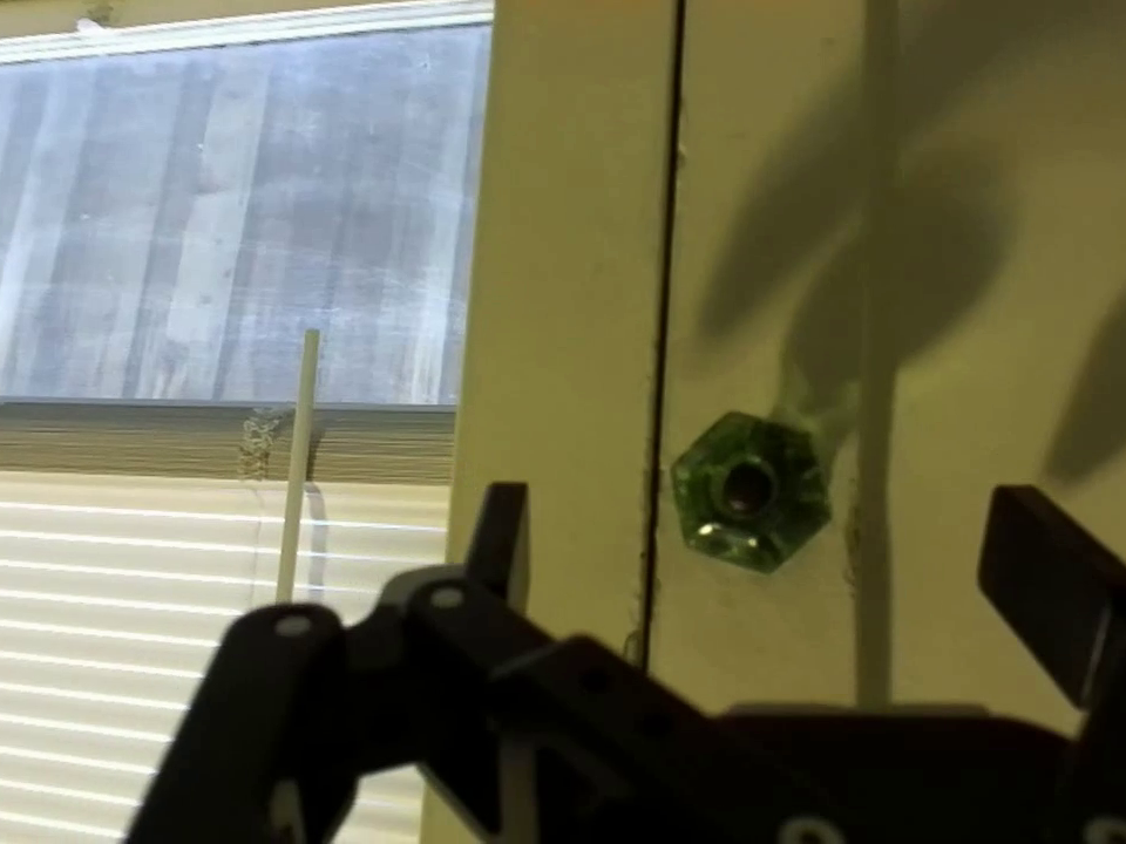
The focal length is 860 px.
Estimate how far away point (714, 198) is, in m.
0.191
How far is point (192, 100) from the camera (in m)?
0.669
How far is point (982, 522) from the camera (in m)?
0.171
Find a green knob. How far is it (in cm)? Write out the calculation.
Position in the image: (750, 478)
Edges: (672, 467), (830, 517)
Apparent size = √((830 − 672)² + (517 − 467)²) = 166 px
Physical size ≈ 3.0 cm
Depth = focal length × physical size / apparent size = 860 × 3.0 / 166 = 15.5 cm
